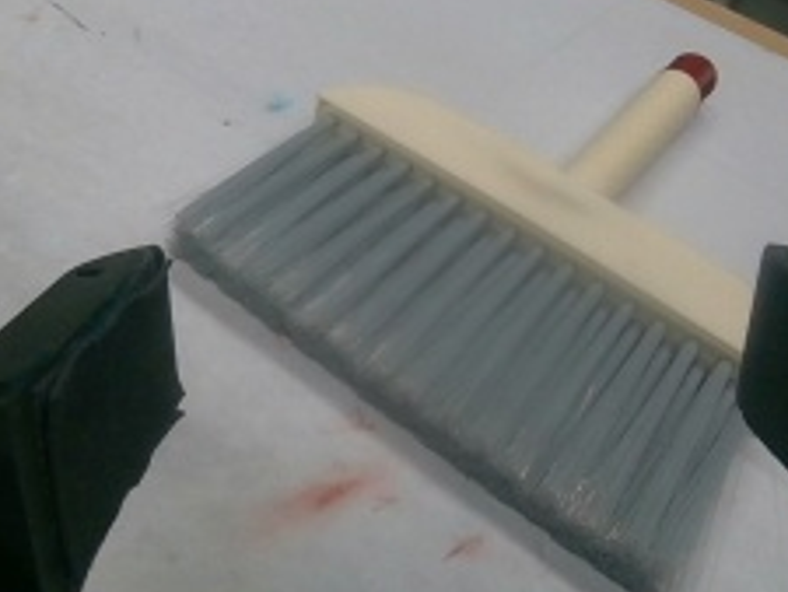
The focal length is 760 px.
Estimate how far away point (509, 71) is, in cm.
32.8
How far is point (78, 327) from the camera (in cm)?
7.6
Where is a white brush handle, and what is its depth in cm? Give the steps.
Pixel: (653, 117)
Opposite edges: (626, 105), (665, 145)
Size in pixels = √((665 - 626)² + (145 - 105)²) = 56 px
Real size ≈ 2.1 cm
Depth = focal length · real size / size in pixels = 760 · 2.1 / 56 = 28.5 cm
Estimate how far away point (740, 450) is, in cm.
20.4
